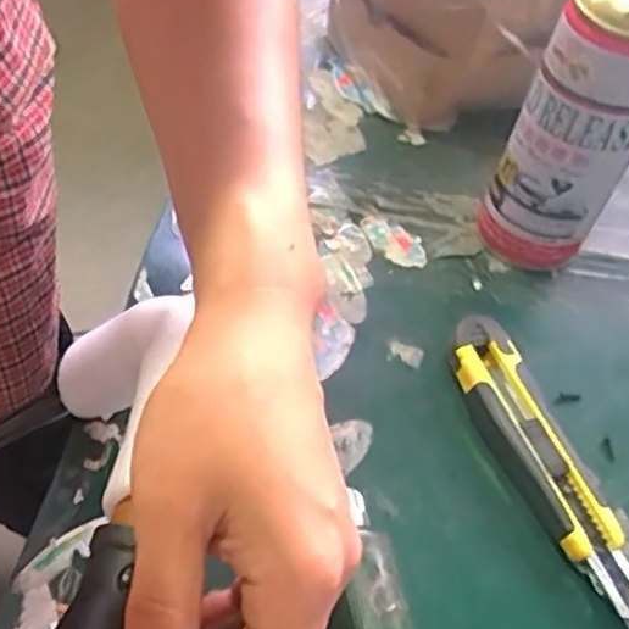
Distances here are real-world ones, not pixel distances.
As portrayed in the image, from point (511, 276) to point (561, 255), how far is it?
0.099 ft

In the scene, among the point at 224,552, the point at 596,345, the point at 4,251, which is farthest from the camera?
the point at 4,251

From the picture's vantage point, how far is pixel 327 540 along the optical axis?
0.22 metres

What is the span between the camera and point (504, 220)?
48.2cm

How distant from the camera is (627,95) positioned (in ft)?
1.32

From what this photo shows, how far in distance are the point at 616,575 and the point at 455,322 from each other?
0.15 m

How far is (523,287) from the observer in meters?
0.49

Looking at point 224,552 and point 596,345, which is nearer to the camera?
point 224,552

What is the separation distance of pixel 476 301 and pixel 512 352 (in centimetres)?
5.0

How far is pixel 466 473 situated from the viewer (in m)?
0.41

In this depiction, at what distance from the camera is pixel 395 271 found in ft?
1.60

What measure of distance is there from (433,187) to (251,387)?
34.1 cm

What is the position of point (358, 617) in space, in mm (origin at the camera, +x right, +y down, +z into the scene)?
(17, 124, 315)

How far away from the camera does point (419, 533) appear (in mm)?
386

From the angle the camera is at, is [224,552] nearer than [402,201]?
Yes

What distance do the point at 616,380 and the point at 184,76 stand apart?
30.8 cm

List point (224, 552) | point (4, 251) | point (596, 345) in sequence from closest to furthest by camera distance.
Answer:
point (224, 552) < point (596, 345) < point (4, 251)

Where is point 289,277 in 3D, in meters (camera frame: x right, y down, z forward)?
(-0.009, -0.012, 0.245)

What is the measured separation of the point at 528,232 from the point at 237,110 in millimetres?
258

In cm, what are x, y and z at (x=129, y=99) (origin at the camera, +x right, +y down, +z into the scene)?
(-39.5, -45.3, 158.4)

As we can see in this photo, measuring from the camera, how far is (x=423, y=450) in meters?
0.41

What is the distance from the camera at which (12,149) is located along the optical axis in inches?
20.65
